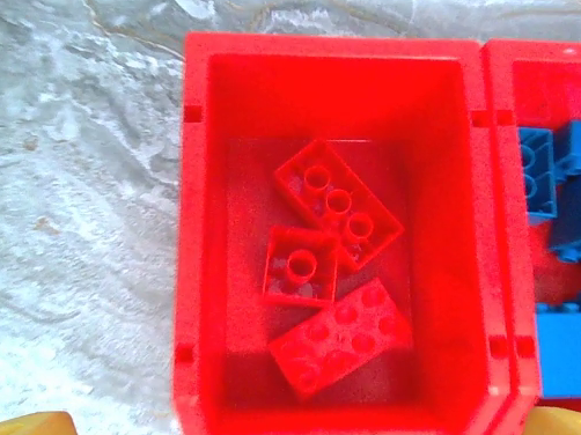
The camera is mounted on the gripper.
Edge to edge, how wide is the small red plastic lego brick at (362, 325)? Give it in meters. Round it.

roughly 0.03 m

I'm curious how long the small red plastic lego brick at (362, 325) is. Give it in meters. Round it.

roughly 0.06 m

Tell me the distance from the camera to the blue lego at (566, 331). Give it in meters. Round it.

roughly 0.21 m

